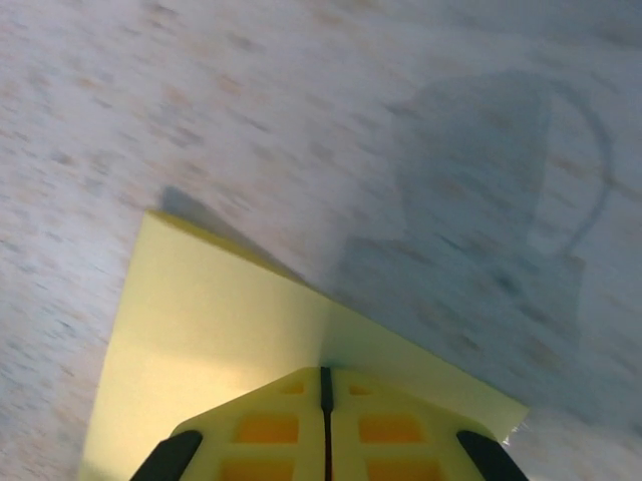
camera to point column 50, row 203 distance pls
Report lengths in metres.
Around 0.107 metres.

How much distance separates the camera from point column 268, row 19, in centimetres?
Point column 268, row 19 sits about 7.7 centimetres away.

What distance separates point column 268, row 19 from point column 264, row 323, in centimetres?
I get 6.6 centimetres.

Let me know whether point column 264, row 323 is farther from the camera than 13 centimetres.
No.

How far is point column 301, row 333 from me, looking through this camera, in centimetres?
The depth is 9.3 centimetres.

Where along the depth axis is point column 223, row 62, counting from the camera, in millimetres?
The camera is 82 millimetres from point column 223, row 62.

